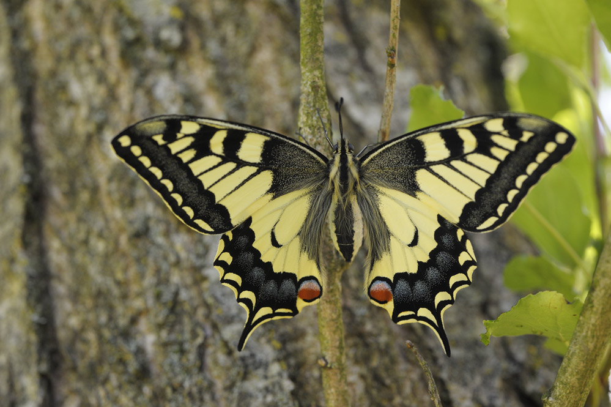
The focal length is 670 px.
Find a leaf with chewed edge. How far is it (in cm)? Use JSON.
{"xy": [537, 319], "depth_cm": 11.3}
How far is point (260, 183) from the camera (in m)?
0.14
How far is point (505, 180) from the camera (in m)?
0.13
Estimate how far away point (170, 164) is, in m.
0.13
